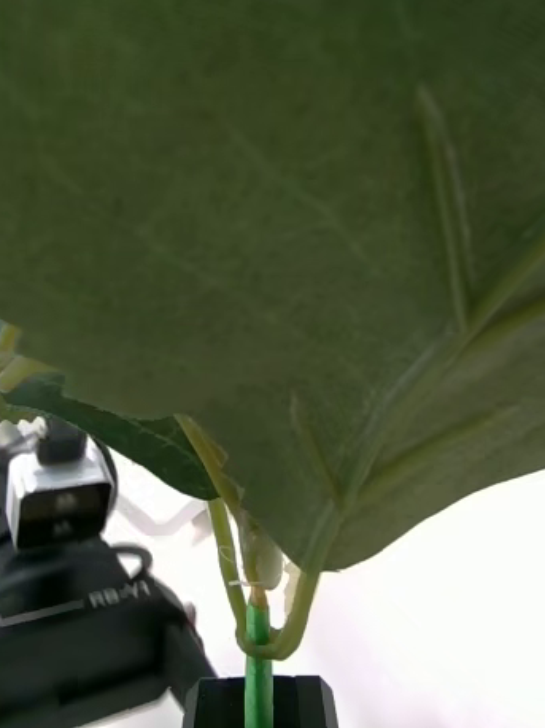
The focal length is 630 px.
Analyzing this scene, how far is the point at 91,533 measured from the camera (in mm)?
294

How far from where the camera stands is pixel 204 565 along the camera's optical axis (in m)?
0.56

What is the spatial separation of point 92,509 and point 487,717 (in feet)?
0.82

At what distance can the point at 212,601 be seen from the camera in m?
0.53

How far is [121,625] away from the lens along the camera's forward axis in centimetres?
27.6

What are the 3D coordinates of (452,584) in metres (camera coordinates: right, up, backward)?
(0.118, -0.145, -0.410)

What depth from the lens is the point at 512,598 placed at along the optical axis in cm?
38.1

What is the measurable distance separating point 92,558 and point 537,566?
26.6 cm

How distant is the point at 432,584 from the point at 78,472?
26.4cm

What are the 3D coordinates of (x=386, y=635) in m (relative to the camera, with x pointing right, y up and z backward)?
(0.076, -0.182, -0.414)

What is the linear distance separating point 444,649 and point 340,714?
0.08 metres

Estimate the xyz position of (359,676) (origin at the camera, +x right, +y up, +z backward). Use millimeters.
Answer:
(58, -206, -406)

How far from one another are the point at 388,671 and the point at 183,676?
175mm

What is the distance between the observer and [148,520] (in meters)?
0.57

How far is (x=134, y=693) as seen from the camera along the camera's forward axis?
0.28 metres

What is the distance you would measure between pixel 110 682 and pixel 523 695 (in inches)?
8.90

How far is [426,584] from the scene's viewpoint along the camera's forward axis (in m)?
0.42

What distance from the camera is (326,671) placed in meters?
0.42
